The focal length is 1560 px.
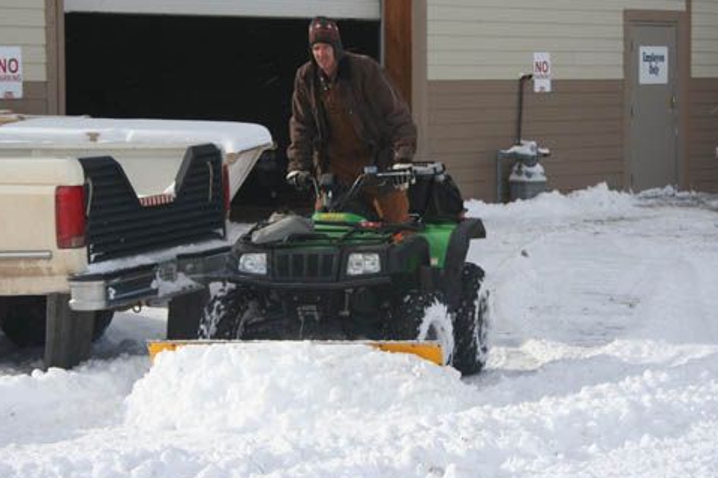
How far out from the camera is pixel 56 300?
828 cm

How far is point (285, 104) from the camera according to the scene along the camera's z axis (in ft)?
72.3

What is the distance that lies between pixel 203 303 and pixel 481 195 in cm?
909

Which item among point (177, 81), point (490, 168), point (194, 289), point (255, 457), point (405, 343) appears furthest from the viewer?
point (177, 81)

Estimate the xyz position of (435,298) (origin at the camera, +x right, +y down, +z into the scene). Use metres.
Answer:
(0.39, 0.31, 7.99)

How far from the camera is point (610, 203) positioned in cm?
1867

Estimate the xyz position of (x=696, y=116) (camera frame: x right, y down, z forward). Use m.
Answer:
(4.47, -1.63, 20.69)

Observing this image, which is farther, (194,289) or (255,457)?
(194,289)

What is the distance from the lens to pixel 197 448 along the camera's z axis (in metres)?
6.49

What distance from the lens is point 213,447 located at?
21.4 feet

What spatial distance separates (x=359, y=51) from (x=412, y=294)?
1224cm

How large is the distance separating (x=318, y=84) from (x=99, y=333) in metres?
2.08

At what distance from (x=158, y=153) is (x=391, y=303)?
80.8 inches

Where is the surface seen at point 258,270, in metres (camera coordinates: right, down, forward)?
(-0.51, 0.16, 7.89)

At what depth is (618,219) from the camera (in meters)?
17.0

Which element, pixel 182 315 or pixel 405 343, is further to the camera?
pixel 182 315

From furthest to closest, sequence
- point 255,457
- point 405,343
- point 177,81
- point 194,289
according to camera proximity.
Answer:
point 177,81
point 194,289
point 405,343
point 255,457

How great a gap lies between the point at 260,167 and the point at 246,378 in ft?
43.2

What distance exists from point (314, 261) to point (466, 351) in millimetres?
1197

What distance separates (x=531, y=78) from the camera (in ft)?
60.4

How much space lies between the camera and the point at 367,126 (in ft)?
29.7

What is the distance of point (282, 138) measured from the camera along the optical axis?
2213 centimetres

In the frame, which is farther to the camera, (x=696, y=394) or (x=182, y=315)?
(x=182, y=315)
